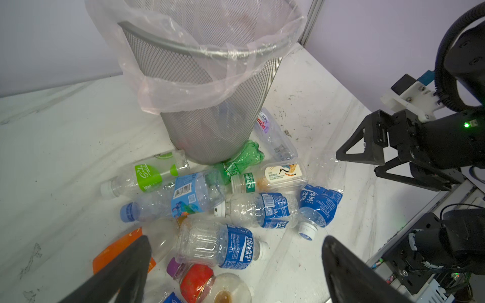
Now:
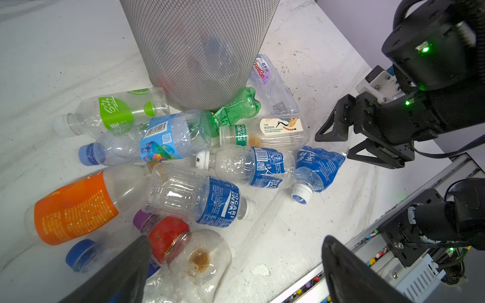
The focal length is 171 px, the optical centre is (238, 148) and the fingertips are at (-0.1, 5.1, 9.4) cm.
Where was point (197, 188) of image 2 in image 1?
[218, 238]
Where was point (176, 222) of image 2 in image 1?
[202, 268]
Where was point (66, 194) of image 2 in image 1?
[114, 251]
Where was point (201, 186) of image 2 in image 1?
[221, 236]
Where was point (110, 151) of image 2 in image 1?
[145, 209]
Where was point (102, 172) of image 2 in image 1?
[140, 229]
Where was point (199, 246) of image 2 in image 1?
[223, 288]
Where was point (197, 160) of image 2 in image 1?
[215, 210]
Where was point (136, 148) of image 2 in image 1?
[164, 204]
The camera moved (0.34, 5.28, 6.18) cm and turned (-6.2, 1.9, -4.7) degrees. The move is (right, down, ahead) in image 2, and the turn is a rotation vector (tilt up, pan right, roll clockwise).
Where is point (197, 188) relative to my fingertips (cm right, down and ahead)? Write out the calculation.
Same point in image 1: (218, 238)
Lens distortion: small, but non-square pixels can throw off triangulation
Estimated depth ≈ 22.6 cm
Right of the camera ≈ -5.4 cm
Down from the camera ≈ 4.9 cm
From the fingertips = (right, down, depth) - fingertips = (-5.4, 4.9, 22.6) - (-0.1, 5.1, 9.4) = (-5.3, -0.2, 13.2) cm
Between the fingers? no
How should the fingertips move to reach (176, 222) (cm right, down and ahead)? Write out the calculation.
Same point in image 1: (202, 268)
Lens distortion: small, but non-square pixels can throw off triangulation
Estimated depth ≈ 23.2 cm
Right of the camera ≈ -8.4 cm
Down from the camera ≈ 9.4 cm
From the fingertips = (right, down, depth) - fingertips = (-8.4, 9.4, 23.2) - (-0.1, 5.1, 9.4) = (-8.3, 4.3, 13.8) cm
Between the fingers? no
